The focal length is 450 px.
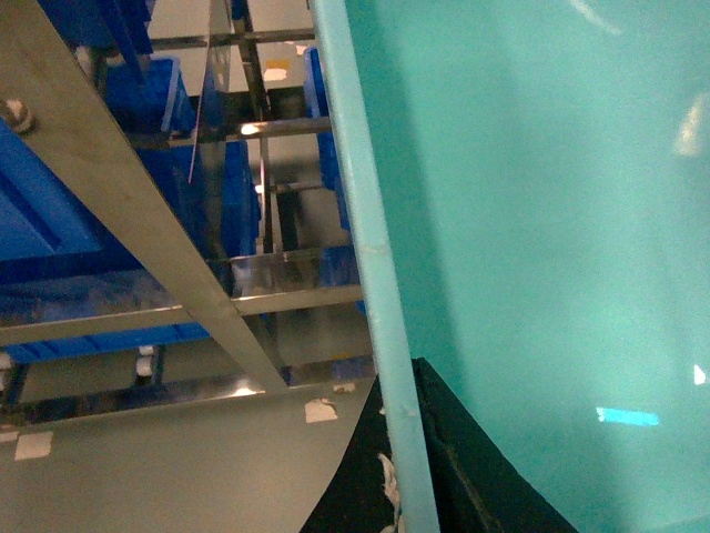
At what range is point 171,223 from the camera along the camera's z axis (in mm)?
224

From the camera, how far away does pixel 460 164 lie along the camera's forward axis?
0.536ft

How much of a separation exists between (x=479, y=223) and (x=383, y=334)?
0.100m

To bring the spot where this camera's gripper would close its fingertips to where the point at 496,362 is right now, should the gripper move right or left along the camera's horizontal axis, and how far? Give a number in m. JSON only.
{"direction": "right", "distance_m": 0.037}

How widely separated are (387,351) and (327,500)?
2.3cm

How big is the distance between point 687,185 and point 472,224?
0.302 feet

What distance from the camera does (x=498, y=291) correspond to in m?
0.160

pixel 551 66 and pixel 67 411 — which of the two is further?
pixel 67 411

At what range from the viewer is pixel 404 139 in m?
0.161

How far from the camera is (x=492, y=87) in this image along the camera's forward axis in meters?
0.168

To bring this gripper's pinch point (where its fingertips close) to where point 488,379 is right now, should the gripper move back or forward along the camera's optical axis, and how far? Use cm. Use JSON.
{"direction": "forward", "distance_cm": 5.4}

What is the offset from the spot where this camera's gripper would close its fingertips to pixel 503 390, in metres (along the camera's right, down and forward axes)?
(0.039, 0.017, 0.054)

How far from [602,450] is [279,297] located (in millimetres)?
229

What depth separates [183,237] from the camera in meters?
0.235

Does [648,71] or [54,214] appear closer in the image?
[648,71]

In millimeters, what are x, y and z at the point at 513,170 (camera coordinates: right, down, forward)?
(55, -38, 166)

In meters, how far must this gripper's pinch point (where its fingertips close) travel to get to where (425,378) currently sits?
0.015

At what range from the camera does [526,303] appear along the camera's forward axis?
0.526ft

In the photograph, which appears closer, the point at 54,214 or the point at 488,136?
the point at 488,136

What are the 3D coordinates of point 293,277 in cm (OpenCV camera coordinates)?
(-5.0, 0.2, 32.6)

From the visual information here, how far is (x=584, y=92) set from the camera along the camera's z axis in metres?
0.173

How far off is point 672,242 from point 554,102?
0.070 m

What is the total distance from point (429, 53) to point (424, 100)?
0.018m

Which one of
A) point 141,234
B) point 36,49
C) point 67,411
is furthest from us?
point 67,411

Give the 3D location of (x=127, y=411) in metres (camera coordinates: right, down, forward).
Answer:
(-0.359, 0.209, 0.686)

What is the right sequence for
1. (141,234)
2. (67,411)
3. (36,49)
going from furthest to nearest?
(67,411), (141,234), (36,49)

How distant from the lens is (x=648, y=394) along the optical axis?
161 mm
